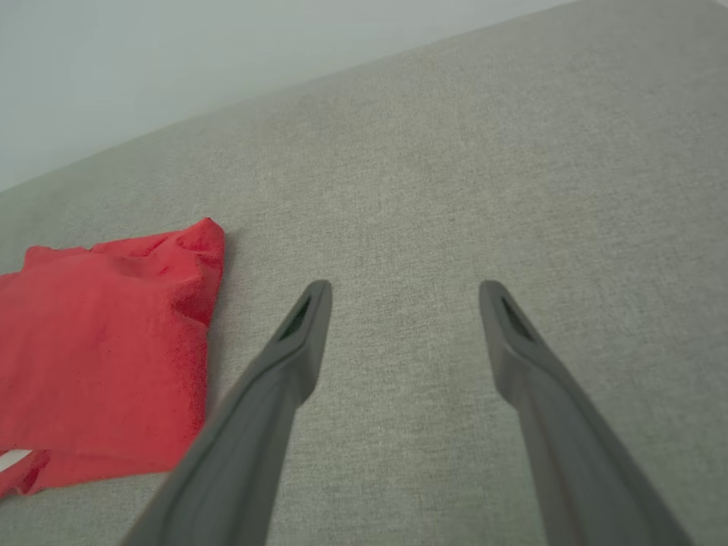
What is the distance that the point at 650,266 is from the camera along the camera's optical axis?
173 mm

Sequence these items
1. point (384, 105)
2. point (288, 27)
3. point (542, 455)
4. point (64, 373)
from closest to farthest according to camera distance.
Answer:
point (542, 455) < point (64, 373) < point (384, 105) < point (288, 27)

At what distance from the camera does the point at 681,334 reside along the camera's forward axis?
15.4 centimetres

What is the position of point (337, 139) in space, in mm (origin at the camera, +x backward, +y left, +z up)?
(-311, 22, 113)

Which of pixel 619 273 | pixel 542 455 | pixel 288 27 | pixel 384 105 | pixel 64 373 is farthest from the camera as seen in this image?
pixel 288 27

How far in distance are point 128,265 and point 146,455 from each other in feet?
0.39

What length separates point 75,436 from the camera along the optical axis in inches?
8.51

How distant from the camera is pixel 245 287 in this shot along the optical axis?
24.9cm

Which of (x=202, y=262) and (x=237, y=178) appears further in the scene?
(x=237, y=178)

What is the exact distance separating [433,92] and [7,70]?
701 millimetres

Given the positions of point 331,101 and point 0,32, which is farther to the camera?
point 0,32

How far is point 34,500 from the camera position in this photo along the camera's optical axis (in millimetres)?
229

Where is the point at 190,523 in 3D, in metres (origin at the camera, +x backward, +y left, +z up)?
(-0.053, 0.024, -0.035)

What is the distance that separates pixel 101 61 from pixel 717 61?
0.76 m

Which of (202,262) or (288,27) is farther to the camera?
(288,27)

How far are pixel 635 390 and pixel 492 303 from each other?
0.367 ft

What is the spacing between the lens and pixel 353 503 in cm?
17.0

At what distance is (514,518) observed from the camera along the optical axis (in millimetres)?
146

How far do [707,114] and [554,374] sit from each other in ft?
0.85

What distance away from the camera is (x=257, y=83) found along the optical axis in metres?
0.60

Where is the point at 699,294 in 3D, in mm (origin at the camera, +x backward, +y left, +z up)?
(-159, -160, -10)

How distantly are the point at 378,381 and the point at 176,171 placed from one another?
0.30 meters

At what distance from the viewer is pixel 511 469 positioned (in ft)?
0.50
